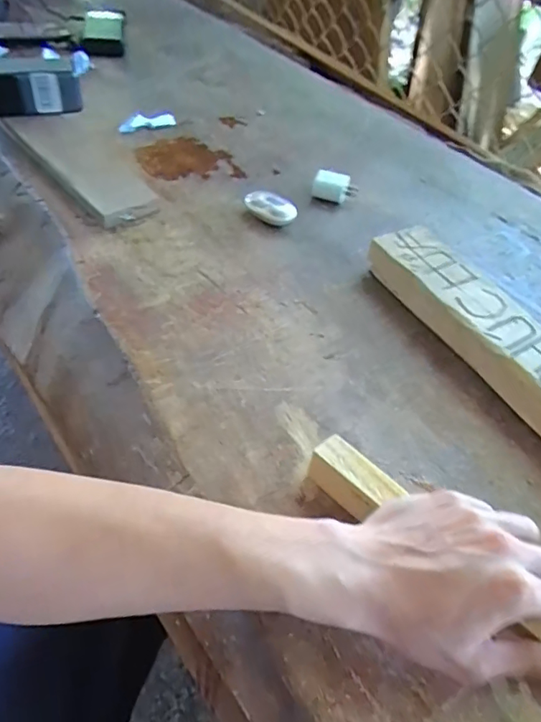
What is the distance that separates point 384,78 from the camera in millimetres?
1854

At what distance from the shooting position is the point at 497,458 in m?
0.414

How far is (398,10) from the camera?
7.615 ft

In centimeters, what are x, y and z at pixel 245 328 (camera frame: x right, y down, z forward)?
(-2.4, -3.1, 48.7)

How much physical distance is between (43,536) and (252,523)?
0.364 ft

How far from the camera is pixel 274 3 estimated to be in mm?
1252

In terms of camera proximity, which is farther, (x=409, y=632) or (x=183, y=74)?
(x=183, y=74)

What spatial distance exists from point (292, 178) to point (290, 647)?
560 millimetres

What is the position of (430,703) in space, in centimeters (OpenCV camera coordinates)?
(9.3, 19.9, 29.6)

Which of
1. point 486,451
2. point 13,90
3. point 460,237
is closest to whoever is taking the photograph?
point 486,451

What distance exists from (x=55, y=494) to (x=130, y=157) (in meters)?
0.515

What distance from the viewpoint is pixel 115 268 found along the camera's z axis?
52.4 cm

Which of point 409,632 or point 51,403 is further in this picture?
point 51,403

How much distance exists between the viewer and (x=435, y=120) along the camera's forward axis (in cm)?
201.1

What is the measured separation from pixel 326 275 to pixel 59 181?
1.128 feet

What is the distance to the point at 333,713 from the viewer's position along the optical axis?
29.1cm

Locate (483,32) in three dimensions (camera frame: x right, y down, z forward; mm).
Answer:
(768, -1181, 1835)

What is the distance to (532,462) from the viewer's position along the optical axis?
41.3 cm

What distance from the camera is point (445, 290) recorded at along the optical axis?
1.609 ft

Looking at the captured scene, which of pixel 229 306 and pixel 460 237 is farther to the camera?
pixel 460 237

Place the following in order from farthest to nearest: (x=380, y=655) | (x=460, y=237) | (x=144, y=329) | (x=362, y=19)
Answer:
(x=362, y=19) > (x=460, y=237) > (x=144, y=329) > (x=380, y=655)

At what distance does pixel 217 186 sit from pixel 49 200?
7.93 inches

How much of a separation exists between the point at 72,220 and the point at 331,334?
318mm
